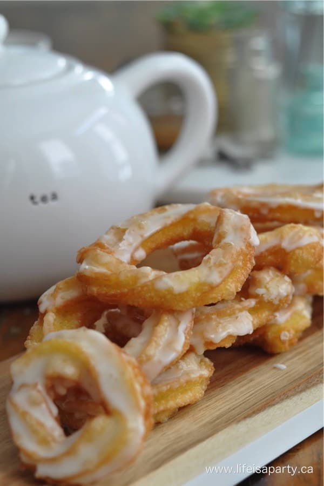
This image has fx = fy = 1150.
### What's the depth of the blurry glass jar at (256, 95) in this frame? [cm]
~83.7 cm

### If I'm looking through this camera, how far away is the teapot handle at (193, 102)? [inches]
~27.2 in

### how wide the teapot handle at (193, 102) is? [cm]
~5.0 cm

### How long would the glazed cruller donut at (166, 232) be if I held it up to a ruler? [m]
~0.078 m

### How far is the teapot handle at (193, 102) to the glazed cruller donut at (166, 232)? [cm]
~19.1 cm

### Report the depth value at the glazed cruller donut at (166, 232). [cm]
~51.8 cm

